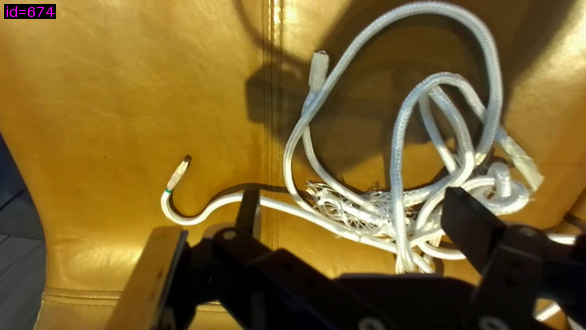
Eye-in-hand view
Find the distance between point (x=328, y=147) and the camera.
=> About 23.8 cm.
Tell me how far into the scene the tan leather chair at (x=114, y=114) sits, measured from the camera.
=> Depth: 24.3 cm.
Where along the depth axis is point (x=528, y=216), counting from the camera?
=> It's roughly 23.7 cm from the lens.
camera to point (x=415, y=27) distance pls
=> The camera is 19.2 cm from point (x=415, y=27).
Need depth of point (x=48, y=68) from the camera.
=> Approximately 23.0 cm.
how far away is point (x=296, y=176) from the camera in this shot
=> It's roughly 25.2 cm from the lens.
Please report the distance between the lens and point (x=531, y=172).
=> 21.2 cm.
